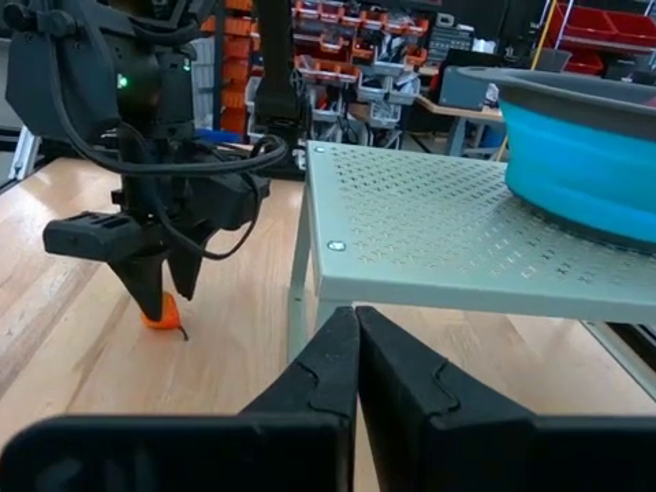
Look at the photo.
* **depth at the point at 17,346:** 0.33 meters
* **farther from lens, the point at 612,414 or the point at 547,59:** the point at 547,59
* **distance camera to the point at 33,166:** 0.63 meters
